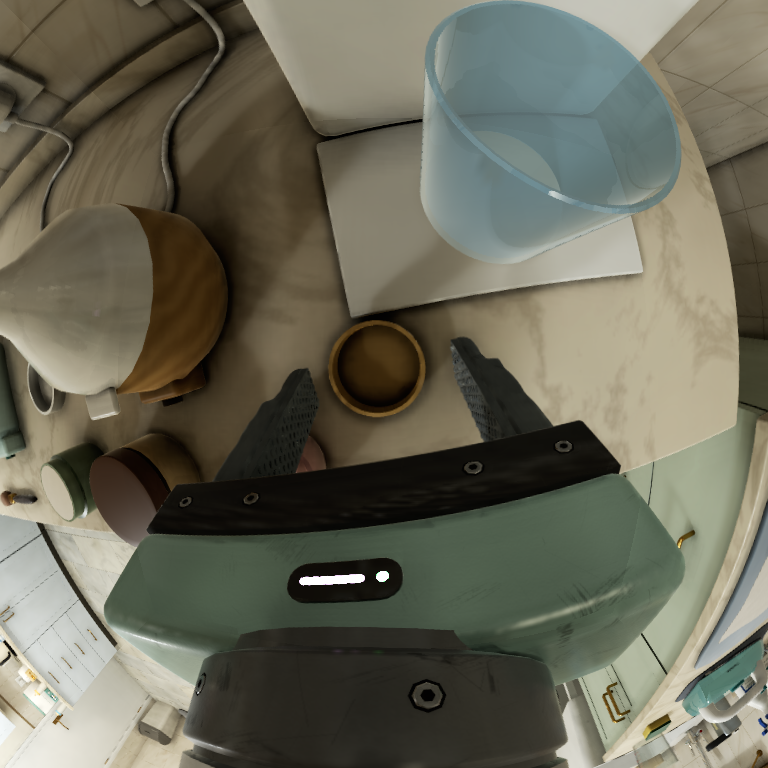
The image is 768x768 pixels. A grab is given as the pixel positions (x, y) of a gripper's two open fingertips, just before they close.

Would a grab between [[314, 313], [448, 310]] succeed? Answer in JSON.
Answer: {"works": false, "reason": "slips"}

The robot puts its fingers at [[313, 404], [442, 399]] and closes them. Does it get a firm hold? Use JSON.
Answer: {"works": false, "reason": "slips"}

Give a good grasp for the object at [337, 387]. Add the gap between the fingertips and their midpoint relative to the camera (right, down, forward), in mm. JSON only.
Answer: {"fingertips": [[325, 333], [431, 400]], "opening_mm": 82, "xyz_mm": [-4, -11, 219]}

